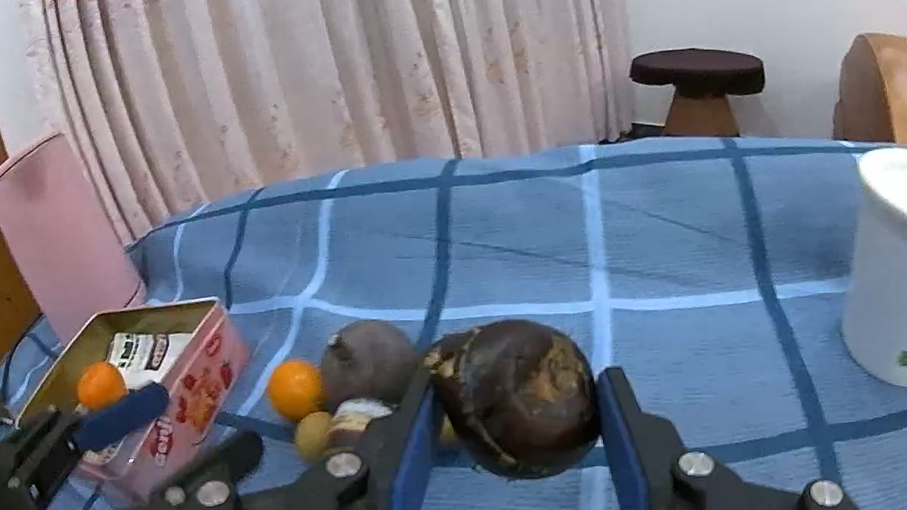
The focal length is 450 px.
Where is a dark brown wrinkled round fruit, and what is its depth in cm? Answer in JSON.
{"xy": [515, 388], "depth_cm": 10.3}
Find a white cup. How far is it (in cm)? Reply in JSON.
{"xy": [904, 271], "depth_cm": 14.1}
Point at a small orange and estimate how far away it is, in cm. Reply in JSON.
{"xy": [294, 385], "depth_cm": 21.1}
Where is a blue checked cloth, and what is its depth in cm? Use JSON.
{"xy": [696, 265], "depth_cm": 26.5}
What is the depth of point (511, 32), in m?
1.619
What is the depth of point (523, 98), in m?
1.765
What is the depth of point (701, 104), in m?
1.761
